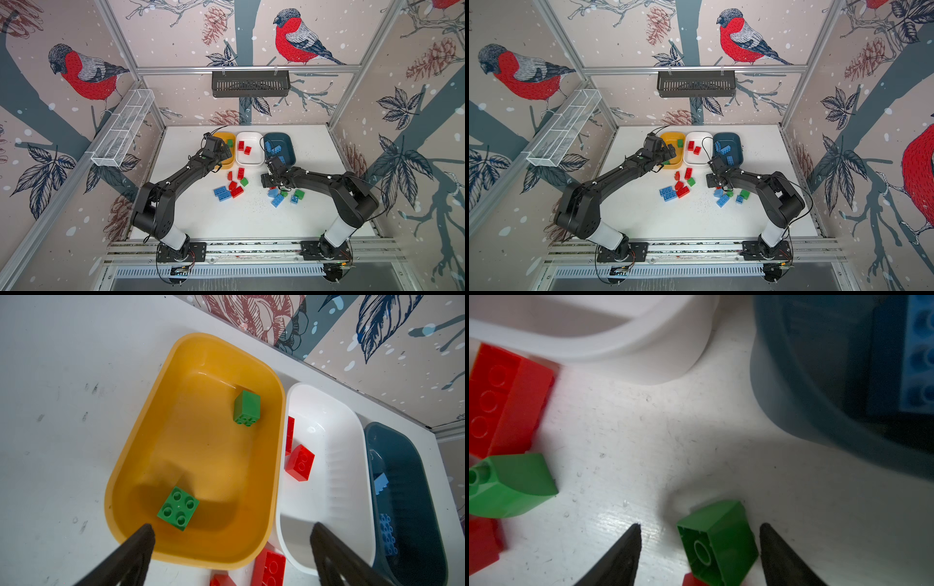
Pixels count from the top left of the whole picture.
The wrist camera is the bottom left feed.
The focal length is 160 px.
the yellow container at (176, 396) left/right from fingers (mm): 79 left
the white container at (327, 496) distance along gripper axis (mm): 154
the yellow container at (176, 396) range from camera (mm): 244
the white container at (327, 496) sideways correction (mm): 175 right
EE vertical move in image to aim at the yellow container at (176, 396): up
